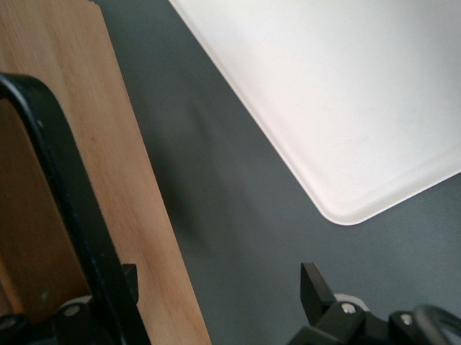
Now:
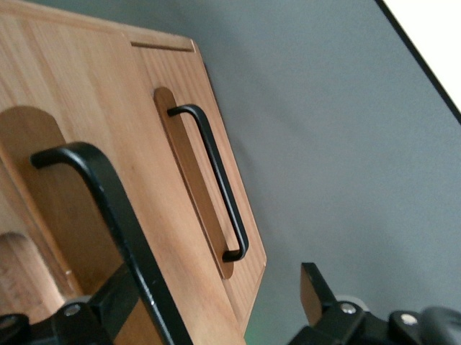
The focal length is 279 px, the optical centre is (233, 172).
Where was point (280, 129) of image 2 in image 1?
hidden
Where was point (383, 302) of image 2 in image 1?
[249, 328]
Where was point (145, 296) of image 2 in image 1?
moved
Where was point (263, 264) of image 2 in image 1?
hidden
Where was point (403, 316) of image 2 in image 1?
on the gripper
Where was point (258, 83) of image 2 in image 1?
hidden
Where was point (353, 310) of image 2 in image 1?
on the gripper
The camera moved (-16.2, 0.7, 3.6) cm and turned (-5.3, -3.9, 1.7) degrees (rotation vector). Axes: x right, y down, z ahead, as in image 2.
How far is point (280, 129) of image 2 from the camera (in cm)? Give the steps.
Match in image 1: hidden, so can't triangulate
Depth: about 36.6 cm
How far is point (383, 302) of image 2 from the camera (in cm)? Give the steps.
Match in image 1: (249, 328)
Lens distortion: small
Corrected for the turn = (249, 328) rotated by (5.3, 3.9, -1.7) degrees = (271, 296)
Parallax in x = 271 - 383 = -112 px
Pixels from centre = 271 - 233 = 38 px
Depth = (focal length * move right - pixels from centre * move ahead) / parallax = (279 * (-16.2) - 38 * 3.6) / (-112) = (-4519.8 - 136.8) / (-112) = -4656.6 / (-112) = 41.6 cm
